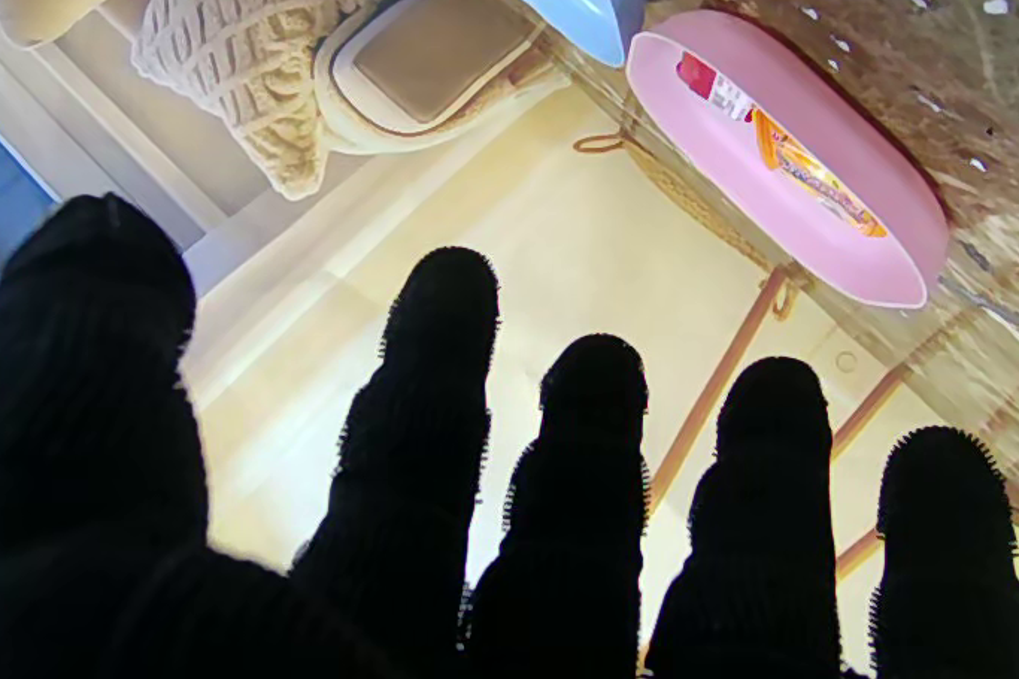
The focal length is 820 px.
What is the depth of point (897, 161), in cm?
24.1
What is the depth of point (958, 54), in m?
0.181
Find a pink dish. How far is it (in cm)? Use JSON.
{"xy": [857, 158], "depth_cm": 23.8}
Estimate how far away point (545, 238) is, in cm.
62.6
